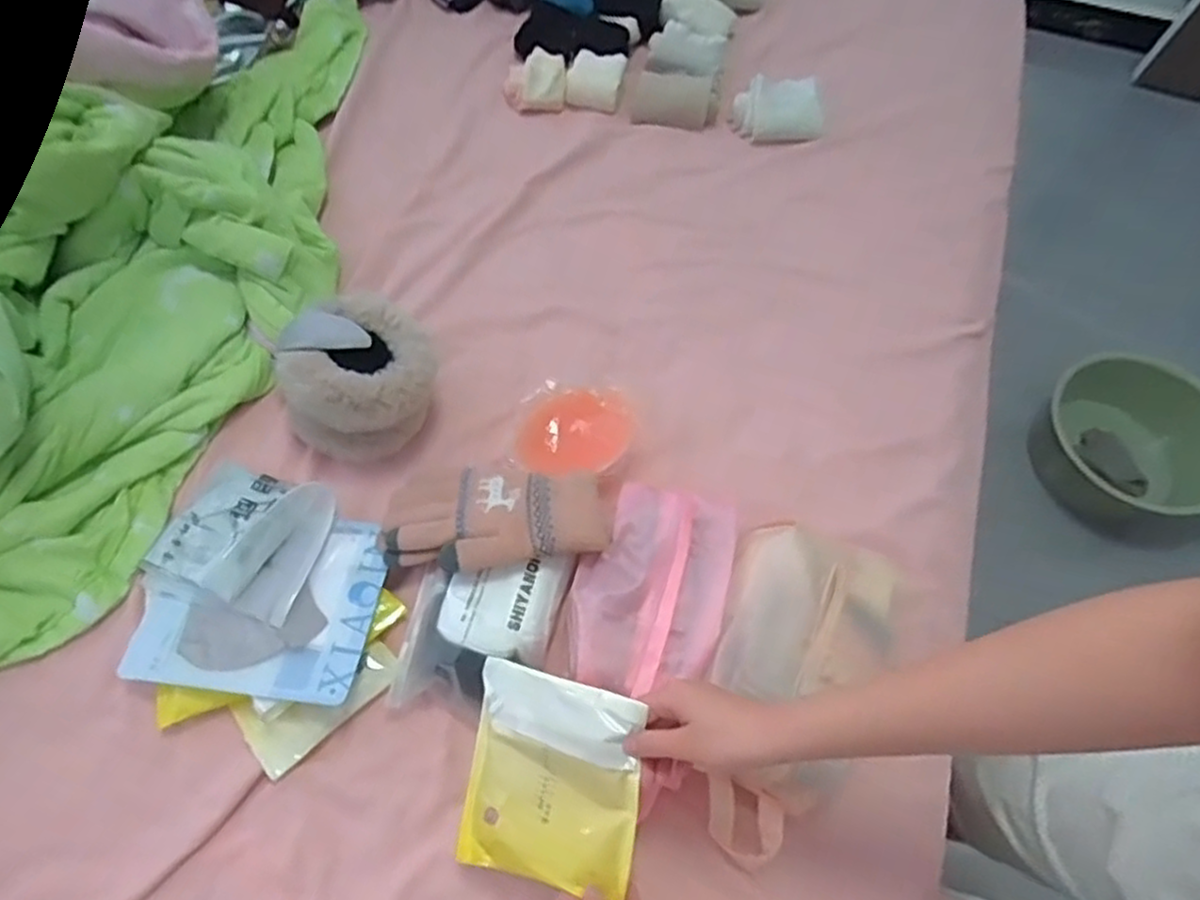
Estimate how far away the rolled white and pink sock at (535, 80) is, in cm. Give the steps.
Opposite edges: (538, 47), (538, 113)
Physical size ≈ 8.3 cm
Size in the image = 113 − 47 = 66 px
Focal length ≈ 730 px
Depth = focal length × physical size ÷ size in the image = 730 × 8.3 ÷ 66 = 91.8 cm
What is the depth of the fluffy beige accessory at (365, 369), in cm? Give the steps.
Opposite edges: (355, 295), (355, 463)
Physical size ≈ 15.9 cm
Size in the image = 463 − 295 = 168 px
Depth = focal length × physical size ÷ size in the image = 730 × 15.9 ÷ 168 = 69.1 cm
